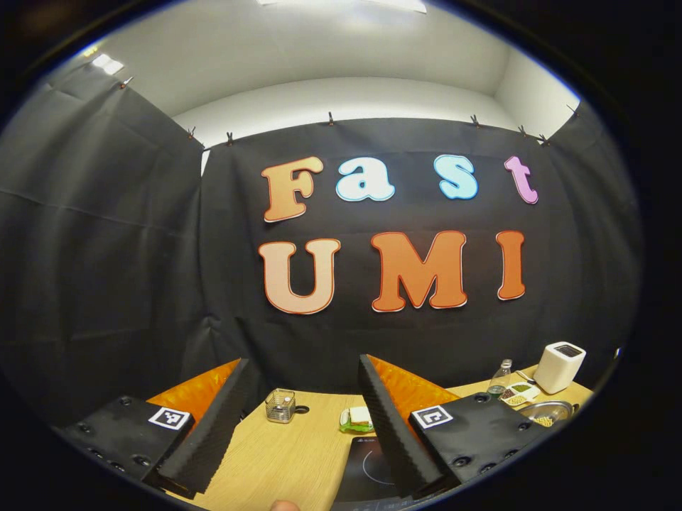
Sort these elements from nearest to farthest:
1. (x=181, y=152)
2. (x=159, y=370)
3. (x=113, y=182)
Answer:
(x=113, y=182), (x=159, y=370), (x=181, y=152)

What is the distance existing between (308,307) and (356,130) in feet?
3.135

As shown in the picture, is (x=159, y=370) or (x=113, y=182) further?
(x=159, y=370)

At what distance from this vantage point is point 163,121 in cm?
59.5

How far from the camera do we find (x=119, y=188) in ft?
1.399

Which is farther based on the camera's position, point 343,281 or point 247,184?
point 247,184

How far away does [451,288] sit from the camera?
756mm

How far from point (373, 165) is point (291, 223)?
17.79 inches

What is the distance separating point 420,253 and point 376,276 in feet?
0.628

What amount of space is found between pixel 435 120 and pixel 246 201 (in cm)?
107.9

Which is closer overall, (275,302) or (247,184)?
(275,302)

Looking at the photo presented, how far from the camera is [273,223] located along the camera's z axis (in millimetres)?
918

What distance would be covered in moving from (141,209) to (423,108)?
171.4cm

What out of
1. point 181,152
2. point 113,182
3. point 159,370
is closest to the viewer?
point 113,182

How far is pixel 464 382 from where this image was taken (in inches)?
27.17

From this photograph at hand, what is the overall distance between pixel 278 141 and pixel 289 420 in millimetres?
1356

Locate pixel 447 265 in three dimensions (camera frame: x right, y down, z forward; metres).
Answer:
(0.392, 0.041, 0.768)

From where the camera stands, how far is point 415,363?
0.738 meters

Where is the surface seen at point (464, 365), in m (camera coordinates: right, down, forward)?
(0.519, 0.483, 0.707)

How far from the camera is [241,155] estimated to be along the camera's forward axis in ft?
3.425

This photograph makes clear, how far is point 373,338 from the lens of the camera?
0.777m

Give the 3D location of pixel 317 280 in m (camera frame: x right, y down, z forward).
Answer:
(-0.088, 0.107, 0.840)

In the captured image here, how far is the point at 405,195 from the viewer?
84.8 centimetres
